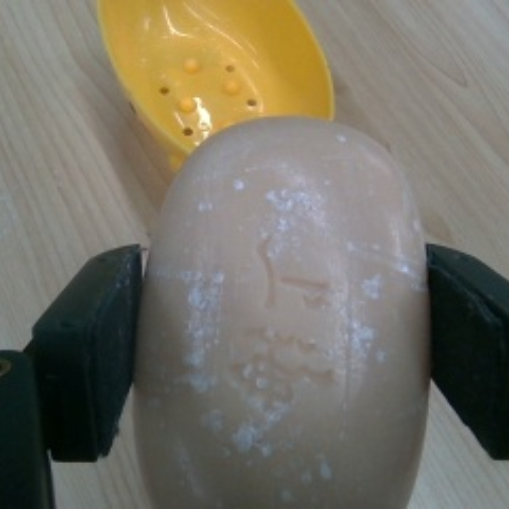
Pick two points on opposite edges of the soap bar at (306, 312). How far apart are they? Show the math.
True span ~ 5.1 cm
Edges: (141, 312), (427, 312)
Apparent span = 427 - 141 = 286 px
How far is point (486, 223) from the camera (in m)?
0.21
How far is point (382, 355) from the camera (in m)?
0.07
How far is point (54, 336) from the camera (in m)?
0.06
